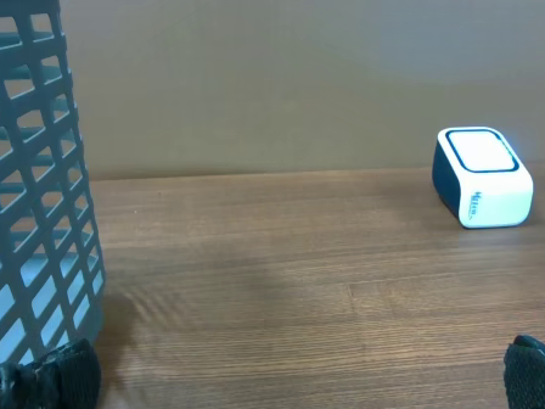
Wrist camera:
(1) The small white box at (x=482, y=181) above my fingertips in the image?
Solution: yes
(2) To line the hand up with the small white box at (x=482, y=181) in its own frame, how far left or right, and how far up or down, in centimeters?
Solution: right by 20.1 cm, then down by 8.6 cm
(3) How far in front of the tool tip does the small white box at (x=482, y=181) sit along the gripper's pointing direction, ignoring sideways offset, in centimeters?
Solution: 35.1 cm
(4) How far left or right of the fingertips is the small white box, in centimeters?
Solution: right by 20.1 cm
